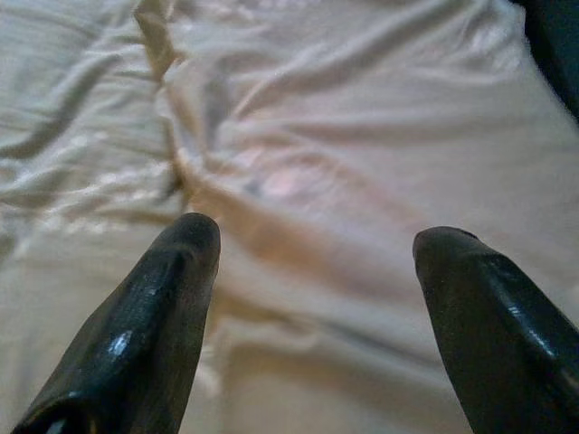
Q: How far off is the point at (186,31) from whoever took this picture, in centimetres?
A: 31.6 cm
Q: how far between the point at (505,151) and the point at (186,31)
[centimetres]
A: 28.8 cm
Q: whats closer to the camera the point at (505,151) or the point at (137,337)
A: the point at (137,337)
Q: The point at (131,303) from the point at (252,419), distance, in centimetres?
A: 16.6 cm
Q: Which is the closer of the two, the point at (131,303) or the point at (252,419)?
A: the point at (131,303)
Q: How far is the point at (370,250) from me, looking through this camera, in centimetres?
A: 22.2 cm
Q: What is the distance between the camera and the point at (541,251), in centimetres?
A: 24.8 cm
Q: How far would I have to move to get from the point at (541,251) to the point at (137,337) in a straight line, in centimetres?
A: 27.4 cm
